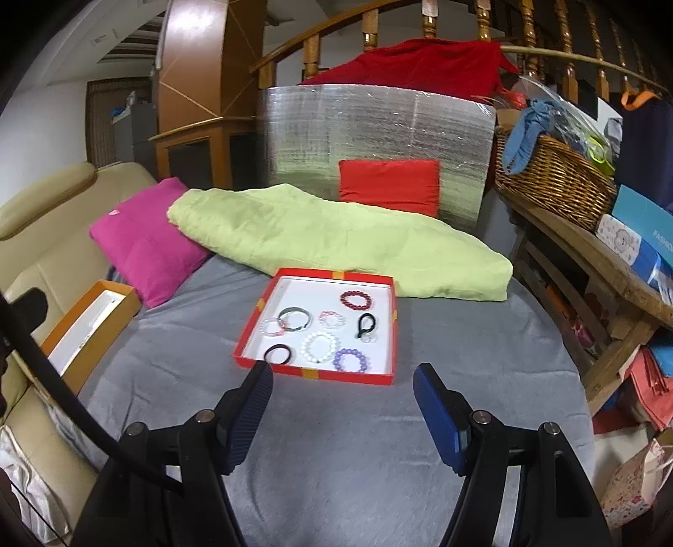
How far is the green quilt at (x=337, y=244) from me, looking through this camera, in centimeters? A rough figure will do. 60cm.
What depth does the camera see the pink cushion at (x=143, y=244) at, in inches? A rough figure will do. 21in.
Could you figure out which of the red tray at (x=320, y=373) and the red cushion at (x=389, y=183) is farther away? The red cushion.
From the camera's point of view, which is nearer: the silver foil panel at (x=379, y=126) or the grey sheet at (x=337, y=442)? The grey sheet.
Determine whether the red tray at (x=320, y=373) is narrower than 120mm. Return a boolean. False
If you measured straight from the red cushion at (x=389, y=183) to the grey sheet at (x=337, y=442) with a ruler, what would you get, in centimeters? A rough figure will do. 92cm.
